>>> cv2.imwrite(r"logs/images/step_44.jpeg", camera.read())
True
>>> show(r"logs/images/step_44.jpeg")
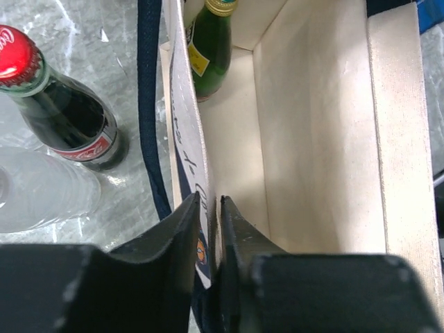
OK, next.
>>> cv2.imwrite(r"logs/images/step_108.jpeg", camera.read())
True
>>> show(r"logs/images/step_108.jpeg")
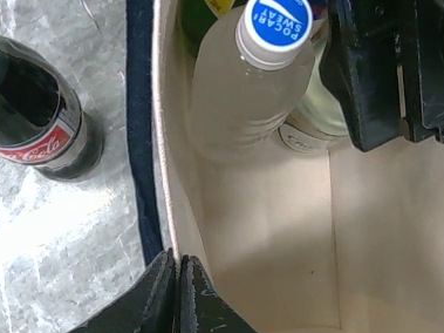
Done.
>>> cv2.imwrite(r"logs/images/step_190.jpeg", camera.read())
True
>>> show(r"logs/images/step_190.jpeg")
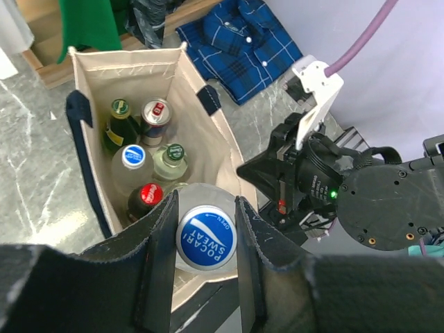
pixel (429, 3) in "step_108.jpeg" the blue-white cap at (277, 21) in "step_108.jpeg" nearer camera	pixel (429, 3) in "step_108.jpeg"
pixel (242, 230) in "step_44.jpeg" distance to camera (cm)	9.4
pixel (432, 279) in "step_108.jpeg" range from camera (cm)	27.2
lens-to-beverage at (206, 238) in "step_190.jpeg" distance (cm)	12.5
